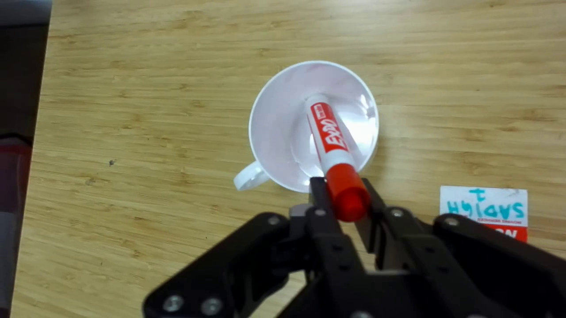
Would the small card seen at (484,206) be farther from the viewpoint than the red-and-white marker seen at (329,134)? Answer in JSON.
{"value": true}
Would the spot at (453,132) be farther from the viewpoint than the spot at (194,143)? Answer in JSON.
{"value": false}
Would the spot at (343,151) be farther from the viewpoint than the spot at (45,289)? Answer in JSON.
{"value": false}
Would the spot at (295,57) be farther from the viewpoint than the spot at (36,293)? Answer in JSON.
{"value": false}
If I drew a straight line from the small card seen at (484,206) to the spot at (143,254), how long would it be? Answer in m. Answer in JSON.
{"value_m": 0.295}
